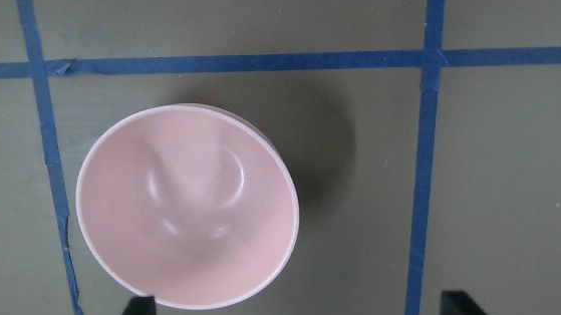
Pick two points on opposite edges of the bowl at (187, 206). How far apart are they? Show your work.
Actual size: about 11.8 cm
Edges: (76, 207), (298, 207)
Size in pixels = 298 - 76 = 222 px
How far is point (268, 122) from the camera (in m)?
0.282
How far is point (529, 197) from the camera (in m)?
0.283
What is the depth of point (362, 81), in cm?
27.0
